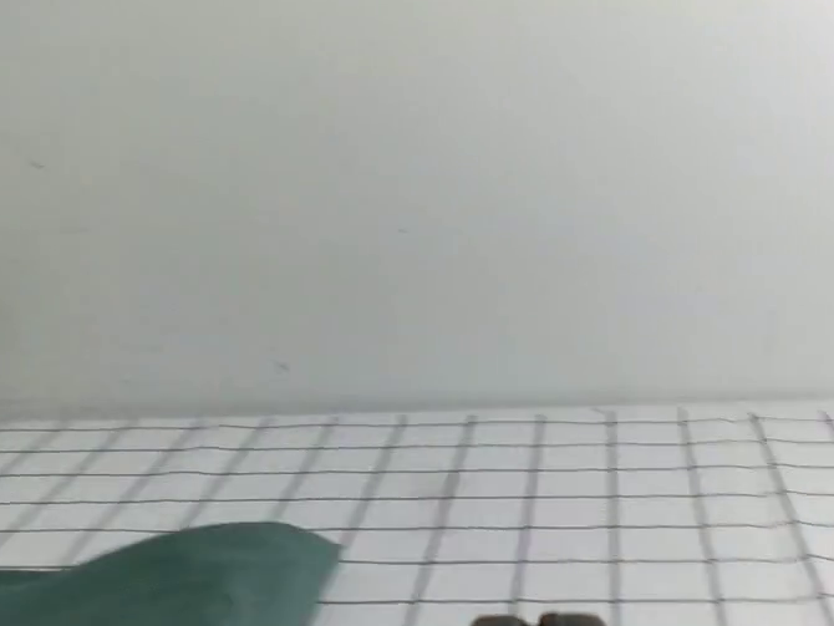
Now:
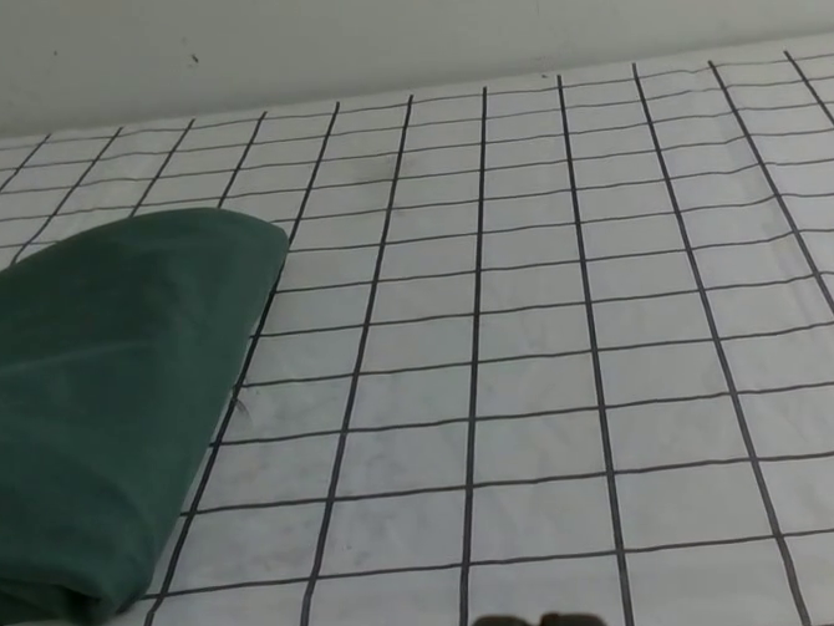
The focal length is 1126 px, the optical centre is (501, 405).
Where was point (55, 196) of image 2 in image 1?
[127, 482]
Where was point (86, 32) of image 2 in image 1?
[182, 335]
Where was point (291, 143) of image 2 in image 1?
[355, 452]
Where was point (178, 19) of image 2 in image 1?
[267, 330]
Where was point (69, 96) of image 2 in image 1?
[156, 387]
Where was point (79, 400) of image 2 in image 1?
out of view
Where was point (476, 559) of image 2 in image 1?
out of view
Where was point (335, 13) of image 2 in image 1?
[409, 337]
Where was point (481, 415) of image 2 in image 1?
out of view
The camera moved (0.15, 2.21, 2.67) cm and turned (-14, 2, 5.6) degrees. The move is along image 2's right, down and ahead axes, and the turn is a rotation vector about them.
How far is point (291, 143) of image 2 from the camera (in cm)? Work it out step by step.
Match in image 1: (355, 452)
Lens distortion: small
Without the rotation = (355, 452) rotated by (14, -2, -5.6) degrees = (303, 190)
Parallax in y = 190 - 143 = 47 px
Pixels from centre = 190 - 405 = -215 px
Depth = (focal length * move down - pixels from centre * move ahead) / parallax = (1126 * 2.21 - (-215) * 2.67) / 47 = (2488.46 - (-574.05)) / 47 = 3062.51 / 47 = 65.2 cm
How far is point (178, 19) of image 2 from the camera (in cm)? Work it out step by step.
Match in image 1: (267, 330)
Lens distortion: small
Without the rotation = (267, 330) rotated by (14, -2, -5.6) degrees = (193, 69)
Parallax in y = 69 - 19 = 50 px
Pixels from centre = 69 - 405 = -336 px
Depth = (focal length * move down - pixels from centre * move ahead) / parallax = (1126 * 2.21 - (-336) * 2.67) / 50 = (2488.46 - (-897.12)) / 50 = 3385.58 / 50 = 67.7 cm
